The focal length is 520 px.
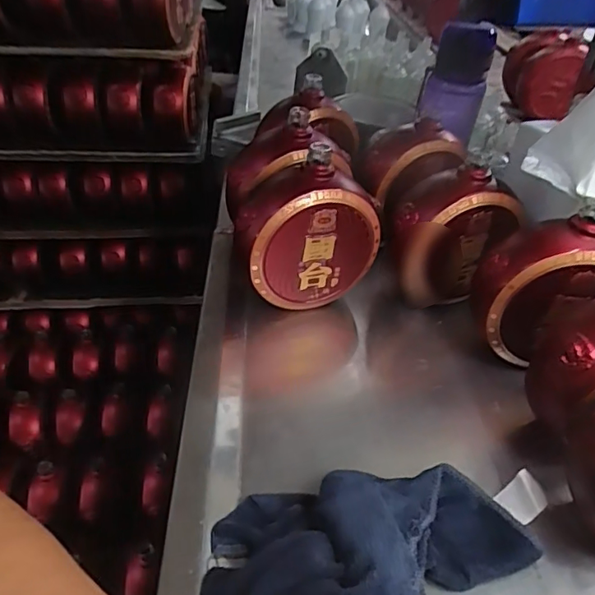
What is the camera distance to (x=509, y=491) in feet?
1.220

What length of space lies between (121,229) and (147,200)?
0.094 m

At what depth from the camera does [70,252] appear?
3.606 ft

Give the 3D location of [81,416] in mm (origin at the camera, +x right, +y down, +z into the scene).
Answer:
(-401, 221, 973)

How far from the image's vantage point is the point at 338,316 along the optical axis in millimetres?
538

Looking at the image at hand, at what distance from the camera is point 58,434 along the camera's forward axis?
38.15 inches

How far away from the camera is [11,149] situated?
907 millimetres

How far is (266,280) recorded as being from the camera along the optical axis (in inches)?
19.08

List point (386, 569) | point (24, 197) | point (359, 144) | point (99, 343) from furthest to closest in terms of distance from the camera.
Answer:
point (99, 343), point (24, 197), point (359, 144), point (386, 569)

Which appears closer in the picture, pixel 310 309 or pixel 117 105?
pixel 310 309

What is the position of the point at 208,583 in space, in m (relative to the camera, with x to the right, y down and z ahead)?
(-0.051, 0.165, 0.302)

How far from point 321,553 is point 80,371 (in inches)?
37.30

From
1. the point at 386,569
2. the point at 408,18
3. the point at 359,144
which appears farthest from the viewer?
the point at 408,18

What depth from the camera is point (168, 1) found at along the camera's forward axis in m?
0.841

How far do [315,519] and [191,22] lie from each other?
97.0 centimetres

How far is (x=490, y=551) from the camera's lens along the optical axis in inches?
13.12

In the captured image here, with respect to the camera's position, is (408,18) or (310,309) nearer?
(310,309)

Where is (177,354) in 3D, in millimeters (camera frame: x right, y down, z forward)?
(-253, 120, 1099)

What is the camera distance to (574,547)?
35.5 cm

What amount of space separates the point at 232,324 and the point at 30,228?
0.740 meters

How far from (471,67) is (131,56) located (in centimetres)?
55.6

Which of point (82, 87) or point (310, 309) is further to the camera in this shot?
point (82, 87)

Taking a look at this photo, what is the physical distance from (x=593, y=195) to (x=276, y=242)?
265 millimetres
